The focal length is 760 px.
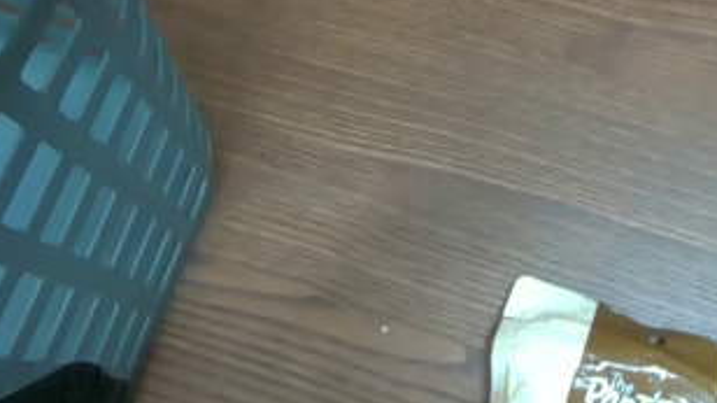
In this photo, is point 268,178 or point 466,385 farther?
point 268,178

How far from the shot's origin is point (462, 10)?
446 mm

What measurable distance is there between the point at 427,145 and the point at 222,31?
0.14 metres

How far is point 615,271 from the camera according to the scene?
0.39 meters

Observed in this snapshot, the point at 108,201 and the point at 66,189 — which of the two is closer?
the point at 66,189

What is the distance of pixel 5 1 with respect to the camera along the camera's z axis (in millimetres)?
203

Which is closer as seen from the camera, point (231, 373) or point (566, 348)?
point (566, 348)

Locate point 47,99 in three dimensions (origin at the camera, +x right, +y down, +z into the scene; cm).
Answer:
(-8.7, -3.0, 23.1)

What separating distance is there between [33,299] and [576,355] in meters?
0.23

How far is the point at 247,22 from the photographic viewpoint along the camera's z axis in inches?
18.27

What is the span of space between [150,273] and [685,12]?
1.075 feet

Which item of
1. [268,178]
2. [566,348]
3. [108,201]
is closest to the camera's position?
[108,201]

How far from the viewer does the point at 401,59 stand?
0.44 meters

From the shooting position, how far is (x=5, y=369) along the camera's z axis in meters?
0.26

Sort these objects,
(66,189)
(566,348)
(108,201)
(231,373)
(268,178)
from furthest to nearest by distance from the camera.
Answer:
(268,178) > (231,373) > (566,348) > (108,201) > (66,189)

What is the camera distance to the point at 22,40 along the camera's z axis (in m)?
0.21

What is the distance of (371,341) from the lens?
400mm

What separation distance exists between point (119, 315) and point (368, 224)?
133 mm

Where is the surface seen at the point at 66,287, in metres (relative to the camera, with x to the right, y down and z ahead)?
(-0.099, 0.029, 0.287)

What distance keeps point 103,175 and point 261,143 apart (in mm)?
162

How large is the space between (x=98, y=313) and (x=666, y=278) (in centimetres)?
27.0

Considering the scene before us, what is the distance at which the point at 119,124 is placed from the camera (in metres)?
0.28

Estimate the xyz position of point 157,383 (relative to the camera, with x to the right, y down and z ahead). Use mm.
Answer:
(-98, 90, 411)
